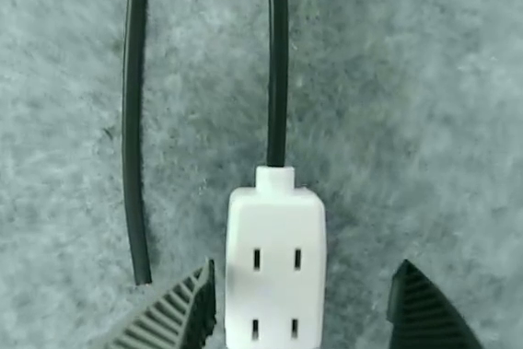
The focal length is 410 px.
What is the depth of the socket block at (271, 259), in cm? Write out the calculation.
Real size ~ 2.9 cm
Edges: (225, 259), (325, 261)
Size in the image = sqrt((325 - 225)**2 + (261 - 259)**2) = 100 px
Depth = focal length * real size / size in the image = 410 * 2.9 / 100 = 11.9 cm
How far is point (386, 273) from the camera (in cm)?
14.5
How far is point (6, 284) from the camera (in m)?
0.140
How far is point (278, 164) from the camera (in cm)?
12.8
